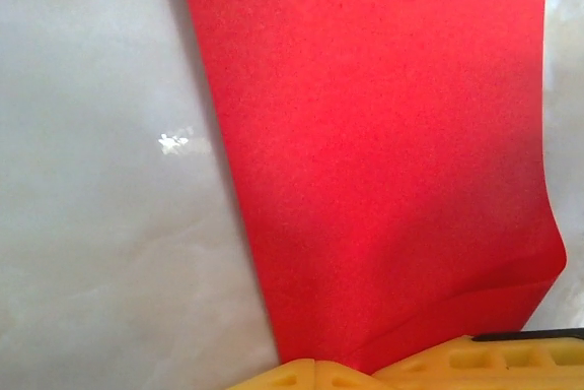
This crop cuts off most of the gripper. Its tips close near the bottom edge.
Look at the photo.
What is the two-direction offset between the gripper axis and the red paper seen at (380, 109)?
right by 1.4 cm, up by 5.9 cm
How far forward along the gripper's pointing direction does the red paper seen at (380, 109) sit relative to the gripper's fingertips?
1.9 cm
